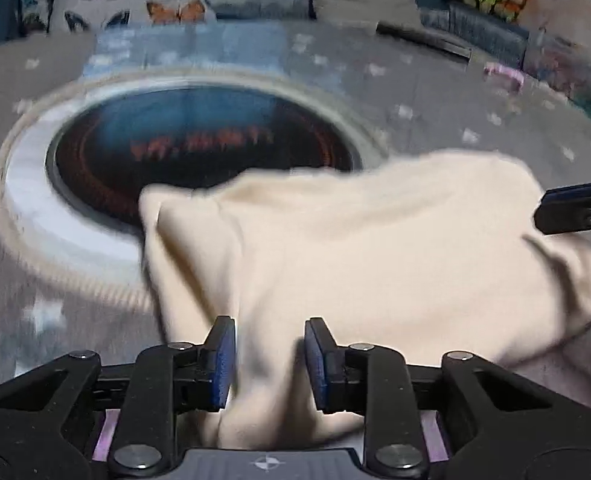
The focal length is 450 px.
[request] the depth at the point at [251, 167]?
[reply] ~322mm.
[request] Is the point at [499, 342] nearer than 90mm to the camera or not? Return a boolean.
[reply] False
[request] Length of the straight line joining the point at [210, 246] and the point at [35, 389]?
[reply] ~126mm.
[request] How far back from the lens is the point at [35, 389]?
[reply] ~76mm.
[request] What's the camera's distance to the point at [23, 350]?
[reply] ~171mm.
